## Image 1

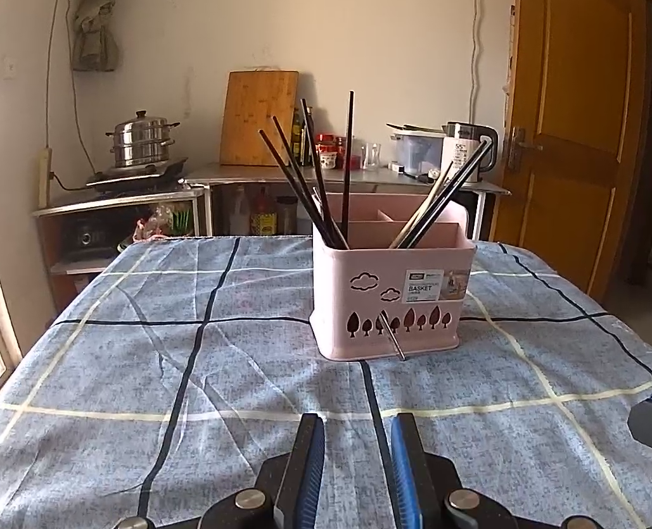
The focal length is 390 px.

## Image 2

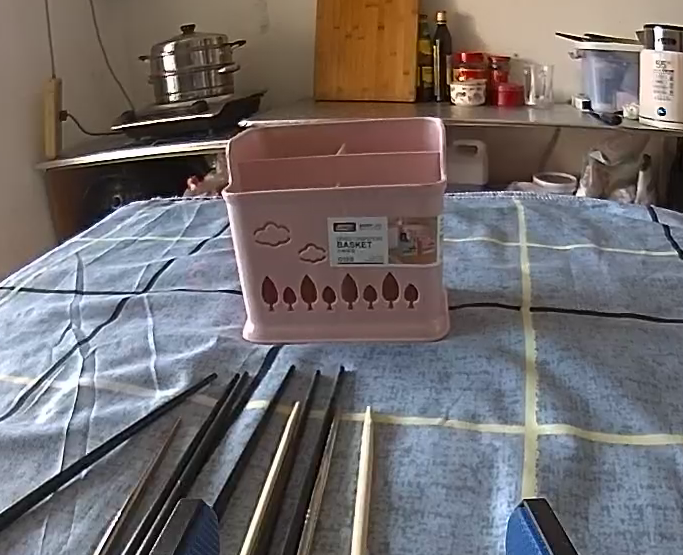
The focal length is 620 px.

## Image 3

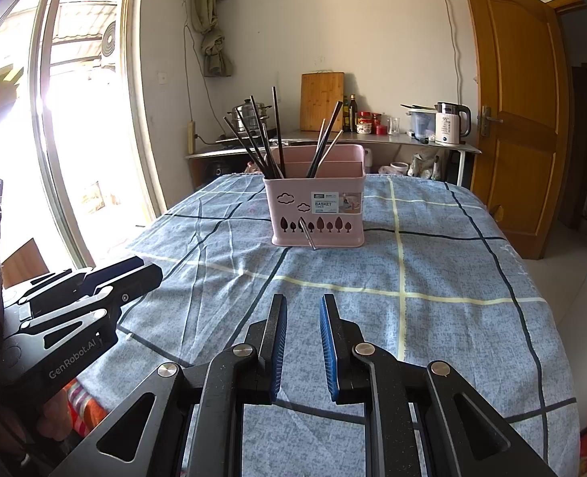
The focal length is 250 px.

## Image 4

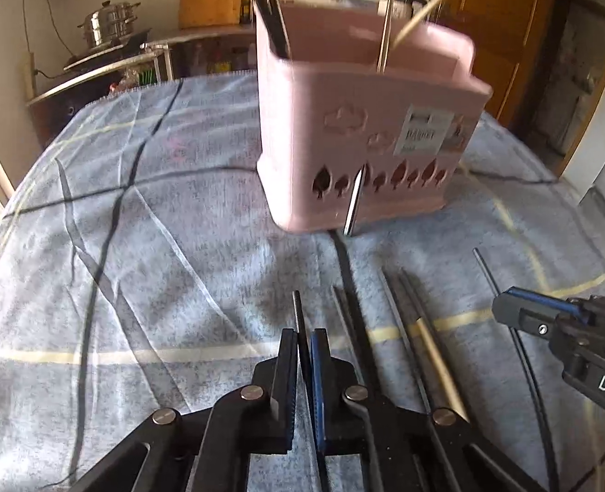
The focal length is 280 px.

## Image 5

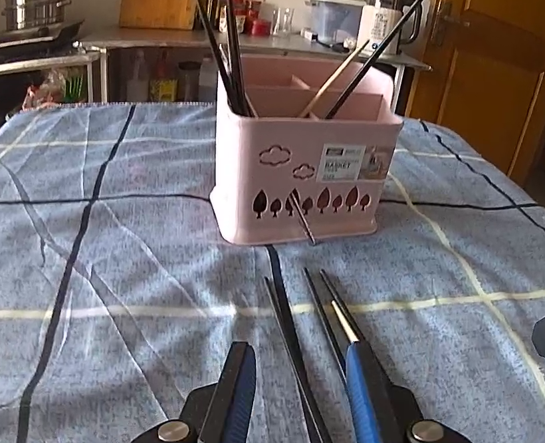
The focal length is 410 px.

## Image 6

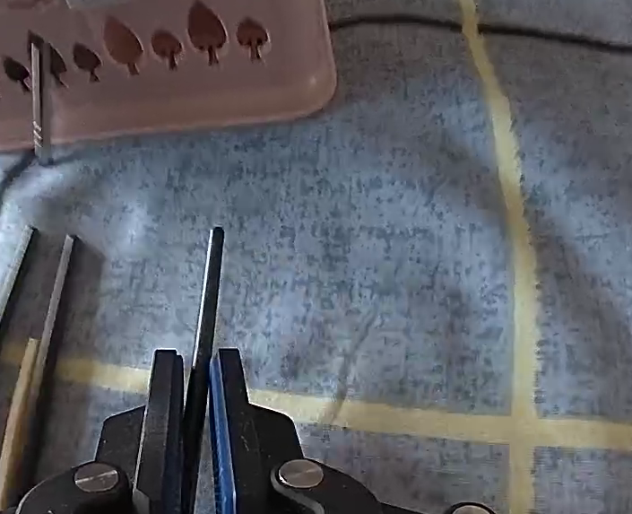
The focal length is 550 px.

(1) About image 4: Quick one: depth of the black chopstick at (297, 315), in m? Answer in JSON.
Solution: {"answer_m": 0.14}
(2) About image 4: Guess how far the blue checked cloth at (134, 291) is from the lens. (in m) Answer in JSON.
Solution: {"answer_m": 0.15}
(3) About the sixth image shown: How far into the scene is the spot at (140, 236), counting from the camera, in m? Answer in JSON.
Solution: {"answer_m": 0.16}
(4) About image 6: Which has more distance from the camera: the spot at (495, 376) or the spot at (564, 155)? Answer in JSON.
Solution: {"answer": "spot at (564, 155)"}
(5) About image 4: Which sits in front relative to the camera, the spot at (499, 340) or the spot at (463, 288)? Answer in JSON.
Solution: {"answer": "spot at (499, 340)"}
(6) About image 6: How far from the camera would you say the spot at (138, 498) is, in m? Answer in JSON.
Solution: {"answer_m": 0.07}
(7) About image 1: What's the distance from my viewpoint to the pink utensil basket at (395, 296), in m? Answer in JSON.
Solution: {"answer_m": 0.35}
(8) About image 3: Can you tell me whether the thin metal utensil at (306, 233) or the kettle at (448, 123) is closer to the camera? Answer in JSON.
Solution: {"answer": "thin metal utensil"}
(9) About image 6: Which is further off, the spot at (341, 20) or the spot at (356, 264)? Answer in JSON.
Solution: {"answer": "spot at (341, 20)"}
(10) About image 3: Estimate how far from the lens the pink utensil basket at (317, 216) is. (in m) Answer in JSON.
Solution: {"answer_m": 0.36}
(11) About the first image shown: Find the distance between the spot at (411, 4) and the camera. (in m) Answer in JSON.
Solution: {"answer_m": 1.49}
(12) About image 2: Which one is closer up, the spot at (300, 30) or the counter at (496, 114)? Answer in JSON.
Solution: {"answer": "counter at (496, 114)"}
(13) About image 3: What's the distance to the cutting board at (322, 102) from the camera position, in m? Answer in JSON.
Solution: {"answer_m": 1.51}
